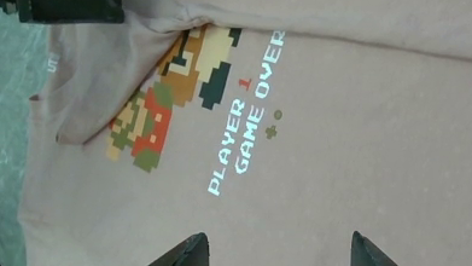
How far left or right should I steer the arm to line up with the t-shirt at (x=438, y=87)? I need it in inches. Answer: Right: 3.6 in
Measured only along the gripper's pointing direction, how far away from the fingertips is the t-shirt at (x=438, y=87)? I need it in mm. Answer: 149 mm
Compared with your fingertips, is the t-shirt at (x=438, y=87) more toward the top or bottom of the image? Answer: Top
